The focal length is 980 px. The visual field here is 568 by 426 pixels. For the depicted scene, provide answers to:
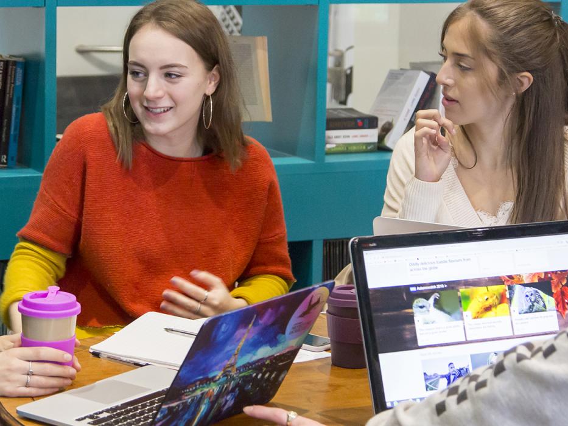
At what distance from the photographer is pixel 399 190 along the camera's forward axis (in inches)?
89.1

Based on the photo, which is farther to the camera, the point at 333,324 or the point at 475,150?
the point at 475,150

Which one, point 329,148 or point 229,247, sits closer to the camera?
point 229,247

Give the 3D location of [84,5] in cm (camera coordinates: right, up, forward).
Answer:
(-53, 55, 260)

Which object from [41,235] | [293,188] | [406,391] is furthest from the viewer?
[293,188]

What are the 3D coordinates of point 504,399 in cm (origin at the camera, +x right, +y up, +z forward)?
(21, -18, 96)

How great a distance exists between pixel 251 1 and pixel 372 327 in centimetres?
166

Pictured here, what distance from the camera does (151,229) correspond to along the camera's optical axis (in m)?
2.13

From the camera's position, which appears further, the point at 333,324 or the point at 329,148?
the point at 329,148

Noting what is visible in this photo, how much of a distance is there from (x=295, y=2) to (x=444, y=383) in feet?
5.50

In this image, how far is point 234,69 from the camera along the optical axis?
7.42 feet

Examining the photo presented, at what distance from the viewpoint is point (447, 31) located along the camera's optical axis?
2231mm

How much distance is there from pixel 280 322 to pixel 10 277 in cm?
91

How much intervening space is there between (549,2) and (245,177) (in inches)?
56.6

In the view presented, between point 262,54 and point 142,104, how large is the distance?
79 cm

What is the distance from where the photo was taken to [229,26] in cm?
370

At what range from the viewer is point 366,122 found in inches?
120

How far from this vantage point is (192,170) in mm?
2170

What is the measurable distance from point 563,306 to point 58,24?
8.75ft

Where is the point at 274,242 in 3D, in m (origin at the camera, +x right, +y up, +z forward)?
(-0.02, -0.07, 2.26)

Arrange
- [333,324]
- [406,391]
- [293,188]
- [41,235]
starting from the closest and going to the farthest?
1. [406,391]
2. [333,324]
3. [41,235]
4. [293,188]

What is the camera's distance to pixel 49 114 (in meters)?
2.61

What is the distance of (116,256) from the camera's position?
2.10 metres
